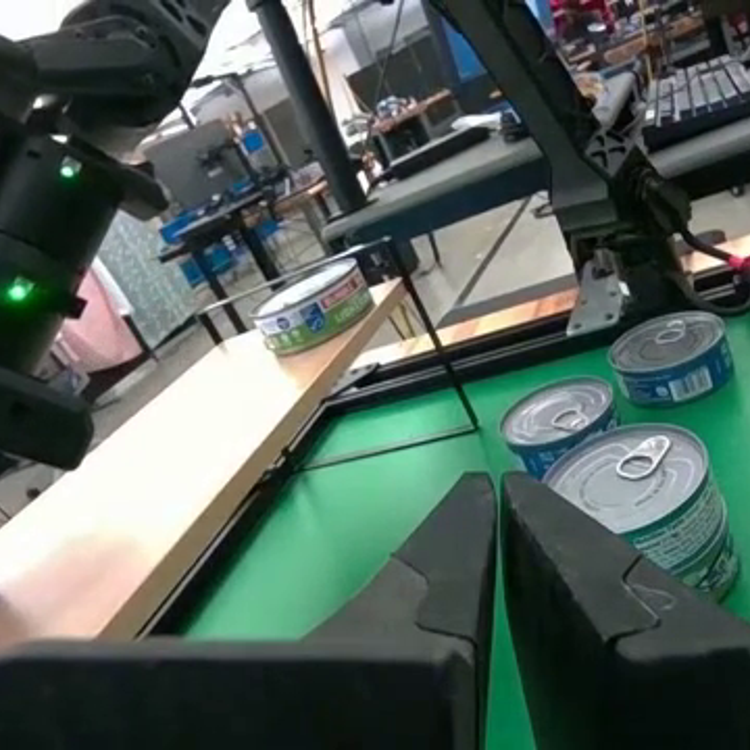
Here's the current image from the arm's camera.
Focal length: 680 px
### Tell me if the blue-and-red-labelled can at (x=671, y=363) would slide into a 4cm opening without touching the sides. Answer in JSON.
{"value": false}

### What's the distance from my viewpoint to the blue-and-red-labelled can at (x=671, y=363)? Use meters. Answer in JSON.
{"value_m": 0.47}

